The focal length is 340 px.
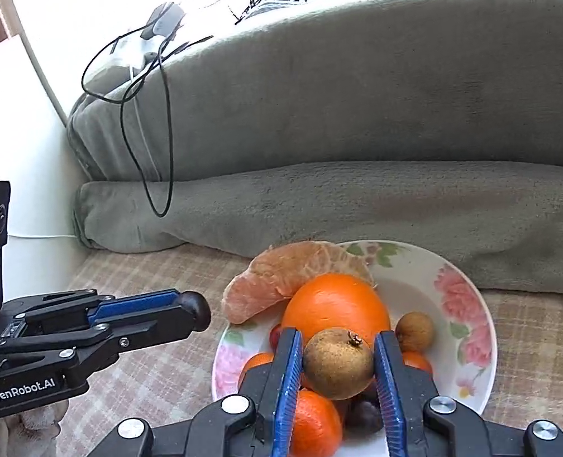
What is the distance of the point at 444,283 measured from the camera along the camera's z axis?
203 mm

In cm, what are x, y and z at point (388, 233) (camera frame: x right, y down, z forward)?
(8.0, 0.3, 25.0)

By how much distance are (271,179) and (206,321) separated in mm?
155

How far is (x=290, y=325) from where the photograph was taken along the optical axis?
0.613ft

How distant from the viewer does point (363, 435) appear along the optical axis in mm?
167

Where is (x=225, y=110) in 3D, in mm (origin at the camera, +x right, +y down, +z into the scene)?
(-53, -107, 300)

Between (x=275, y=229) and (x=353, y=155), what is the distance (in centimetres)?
9.0

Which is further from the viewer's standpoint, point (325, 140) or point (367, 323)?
point (325, 140)

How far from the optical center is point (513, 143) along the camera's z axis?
0.615ft

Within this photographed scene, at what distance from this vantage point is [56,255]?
0.490 metres

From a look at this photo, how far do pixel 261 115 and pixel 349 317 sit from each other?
0.625 feet

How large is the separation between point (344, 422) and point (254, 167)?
0.242 meters

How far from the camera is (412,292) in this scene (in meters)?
0.219

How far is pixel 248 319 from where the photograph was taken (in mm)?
248

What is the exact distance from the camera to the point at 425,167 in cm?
22.7

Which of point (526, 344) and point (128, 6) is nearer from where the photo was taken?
point (526, 344)

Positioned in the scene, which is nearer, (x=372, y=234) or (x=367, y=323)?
(x=367, y=323)
